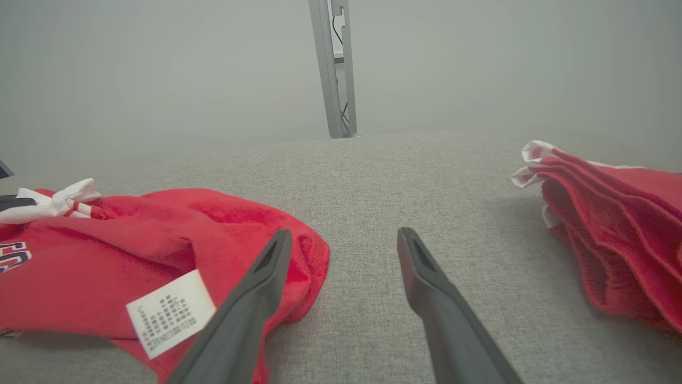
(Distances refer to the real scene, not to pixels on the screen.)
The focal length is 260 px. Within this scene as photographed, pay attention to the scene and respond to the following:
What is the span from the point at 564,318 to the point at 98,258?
0.264m

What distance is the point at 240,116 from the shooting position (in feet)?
2.051

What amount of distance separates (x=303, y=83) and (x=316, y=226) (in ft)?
1.561

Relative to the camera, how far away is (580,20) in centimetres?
47.0

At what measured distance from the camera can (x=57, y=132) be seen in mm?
654

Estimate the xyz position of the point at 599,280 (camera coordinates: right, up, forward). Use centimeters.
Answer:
(14.1, -3.7, 13.8)

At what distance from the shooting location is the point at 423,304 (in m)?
0.079

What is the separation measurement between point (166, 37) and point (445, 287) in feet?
2.328

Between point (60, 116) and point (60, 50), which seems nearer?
point (60, 50)

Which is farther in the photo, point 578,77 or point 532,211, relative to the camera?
point 578,77

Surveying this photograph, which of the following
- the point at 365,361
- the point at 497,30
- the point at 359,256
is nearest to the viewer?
the point at 365,361

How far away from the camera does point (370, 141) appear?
1.131 feet

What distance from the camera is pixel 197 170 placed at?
0.319m

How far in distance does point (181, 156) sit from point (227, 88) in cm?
29.8

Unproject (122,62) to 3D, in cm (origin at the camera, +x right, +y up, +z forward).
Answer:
(-47.7, 33.0, 55.8)

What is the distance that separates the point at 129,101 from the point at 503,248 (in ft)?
2.623

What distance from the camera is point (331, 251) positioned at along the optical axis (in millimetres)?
189

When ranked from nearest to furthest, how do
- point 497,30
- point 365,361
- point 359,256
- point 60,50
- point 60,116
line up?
point 365,361 < point 359,256 < point 497,30 < point 60,50 < point 60,116

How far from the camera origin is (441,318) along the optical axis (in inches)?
2.71

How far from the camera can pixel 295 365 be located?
0.135m

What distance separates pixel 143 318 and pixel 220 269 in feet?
0.116

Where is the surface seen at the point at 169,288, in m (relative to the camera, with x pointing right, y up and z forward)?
(-0.074, -0.033, 0.114)

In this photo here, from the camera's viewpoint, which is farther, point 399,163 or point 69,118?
point 69,118
